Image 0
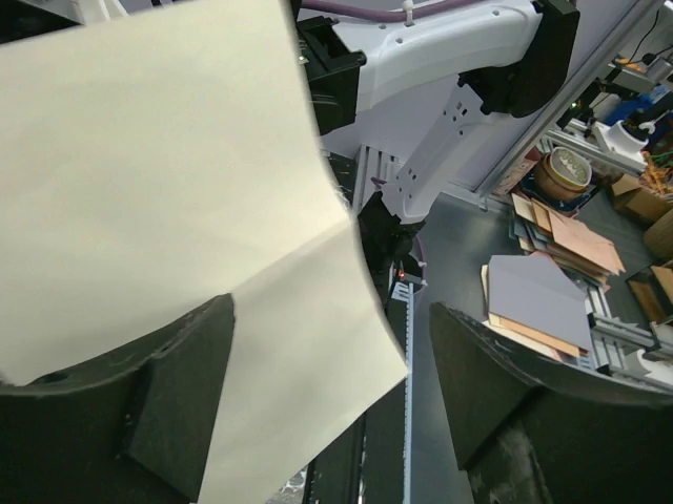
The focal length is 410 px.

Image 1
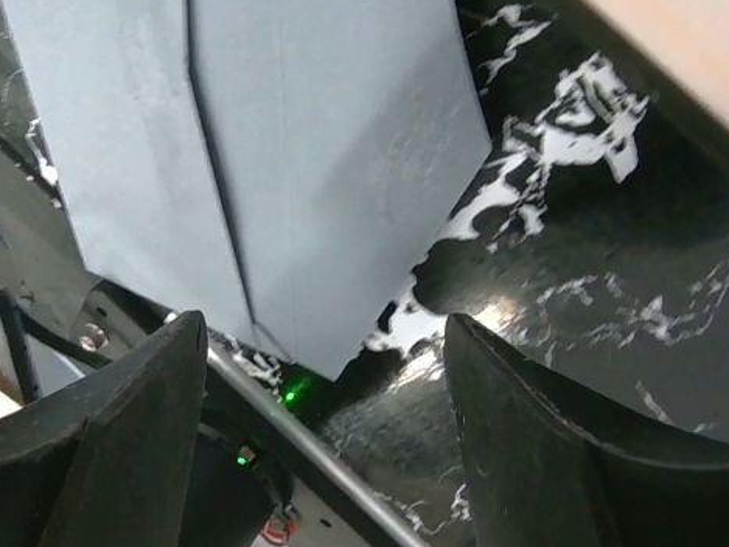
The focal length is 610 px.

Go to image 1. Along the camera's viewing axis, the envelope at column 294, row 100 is 160 mm out.
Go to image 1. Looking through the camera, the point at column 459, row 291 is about 174 mm away.
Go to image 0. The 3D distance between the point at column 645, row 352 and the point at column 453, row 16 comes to 792 mm.
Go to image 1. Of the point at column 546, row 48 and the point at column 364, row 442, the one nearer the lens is the point at column 546, row 48.
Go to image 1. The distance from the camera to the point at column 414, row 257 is 174 mm.
